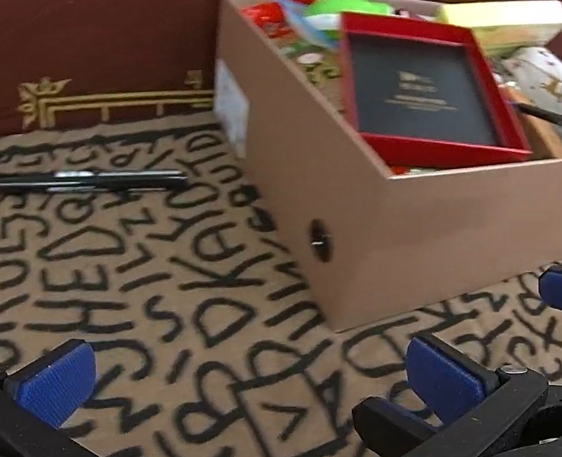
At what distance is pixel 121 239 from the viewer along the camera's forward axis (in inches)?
12.52

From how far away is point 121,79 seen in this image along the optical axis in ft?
1.407

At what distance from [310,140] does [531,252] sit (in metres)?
0.191

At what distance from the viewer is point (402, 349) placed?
11.27 inches

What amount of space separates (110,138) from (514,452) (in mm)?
400

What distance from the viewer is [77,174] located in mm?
341

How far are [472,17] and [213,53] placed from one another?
238mm

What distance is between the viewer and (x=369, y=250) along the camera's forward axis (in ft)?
0.805

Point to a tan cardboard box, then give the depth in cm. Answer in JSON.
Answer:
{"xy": [465, 225], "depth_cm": 26.3}

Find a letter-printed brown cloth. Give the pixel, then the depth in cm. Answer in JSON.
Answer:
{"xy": [2, 291], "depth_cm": 26.5}

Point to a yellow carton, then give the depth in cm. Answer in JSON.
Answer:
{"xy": [508, 20], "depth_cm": 33.4}

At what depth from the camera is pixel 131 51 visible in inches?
16.30

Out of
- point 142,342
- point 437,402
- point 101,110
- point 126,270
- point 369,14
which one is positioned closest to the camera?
point 437,402

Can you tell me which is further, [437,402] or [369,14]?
[369,14]

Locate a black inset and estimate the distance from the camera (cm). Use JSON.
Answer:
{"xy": [428, 92], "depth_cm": 29.6}

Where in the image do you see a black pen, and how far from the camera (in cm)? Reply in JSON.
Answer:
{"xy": [94, 180], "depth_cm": 34.3}

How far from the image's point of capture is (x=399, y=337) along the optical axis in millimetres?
294

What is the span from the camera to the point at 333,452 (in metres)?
0.229

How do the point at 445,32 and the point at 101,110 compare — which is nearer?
the point at 445,32

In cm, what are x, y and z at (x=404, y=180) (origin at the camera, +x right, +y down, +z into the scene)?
(5.5, -2.1, 21.6)

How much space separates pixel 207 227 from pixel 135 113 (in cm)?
18.0

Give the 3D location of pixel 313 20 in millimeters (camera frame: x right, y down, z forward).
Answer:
(26, -156, 348)
